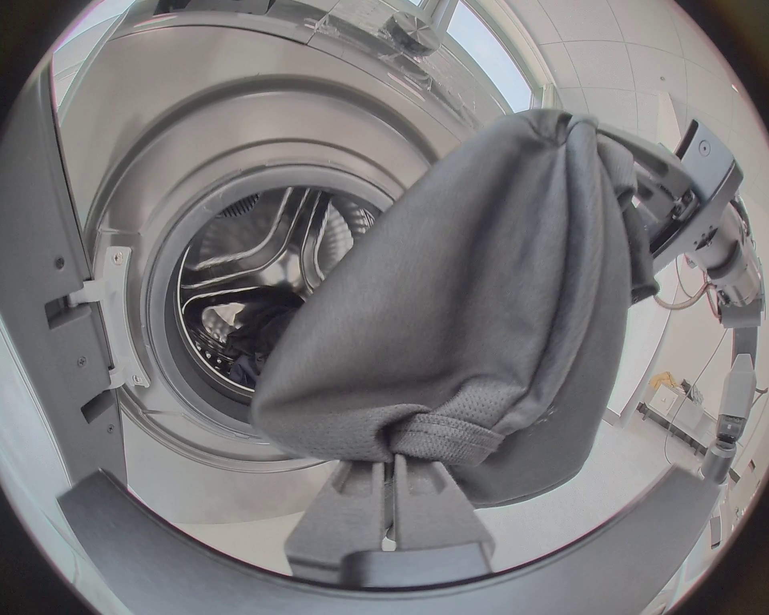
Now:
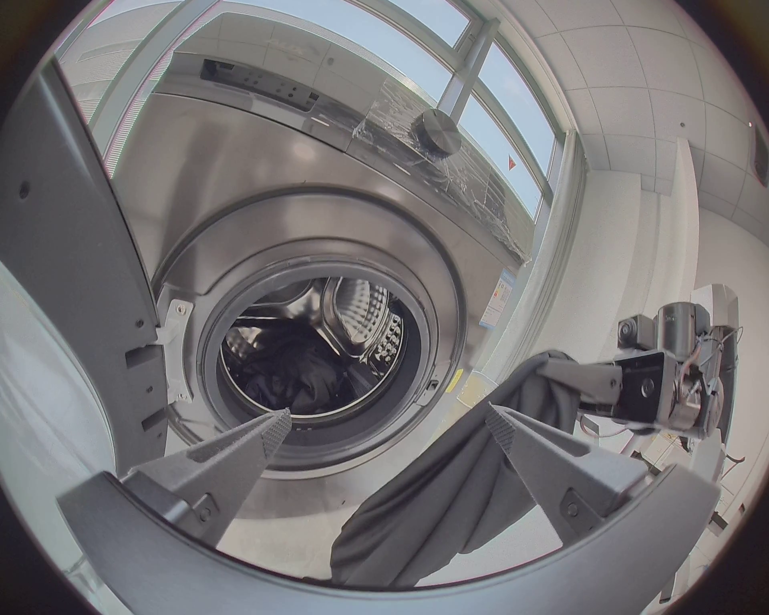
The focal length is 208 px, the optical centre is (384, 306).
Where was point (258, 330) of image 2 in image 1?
[238, 307]
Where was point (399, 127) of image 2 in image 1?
[368, 24]
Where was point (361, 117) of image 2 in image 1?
[323, 14]
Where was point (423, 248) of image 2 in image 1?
[412, 153]
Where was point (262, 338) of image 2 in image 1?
[243, 315]
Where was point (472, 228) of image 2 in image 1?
[464, 136]
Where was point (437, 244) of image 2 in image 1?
[428, 149]
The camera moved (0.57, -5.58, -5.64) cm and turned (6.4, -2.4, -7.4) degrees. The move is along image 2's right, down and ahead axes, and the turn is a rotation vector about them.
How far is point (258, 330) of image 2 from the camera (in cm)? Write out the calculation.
Match in image 1: (238, 307)
Lens distortion: too large to triangulate
Depth by eye ≈ 46.6 cm
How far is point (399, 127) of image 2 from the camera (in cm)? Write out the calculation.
Match in image 1: (368, 24)
Lens distortion: too large to triangulate
Depth by eye ≈ 17.0 cm
